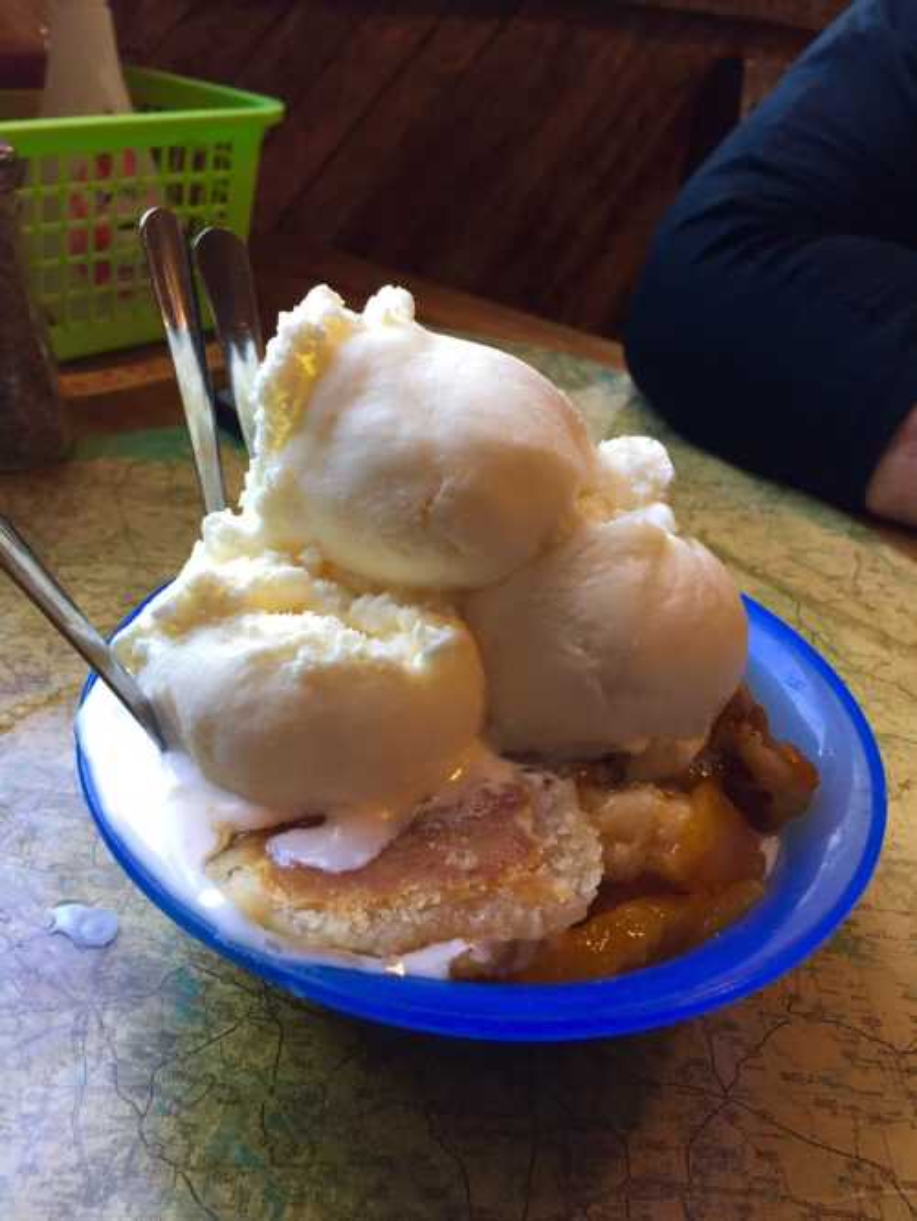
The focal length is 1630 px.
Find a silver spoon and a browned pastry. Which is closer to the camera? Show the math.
Silver spoon: pixel (184, 343), depth ≈ 39.4 cm
Browned pastry: pixel (437, 877), depth ≈ 30.7 cm
Compare the depths: 30.7 < 39.4
Closer: browned pastry
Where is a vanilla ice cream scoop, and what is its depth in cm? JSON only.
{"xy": [309, 688], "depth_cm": 30.7}
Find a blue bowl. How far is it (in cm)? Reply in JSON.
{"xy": [661, 989], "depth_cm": 29.6}
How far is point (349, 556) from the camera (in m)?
0.331
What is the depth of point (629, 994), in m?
0.295
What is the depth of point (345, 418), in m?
0.323
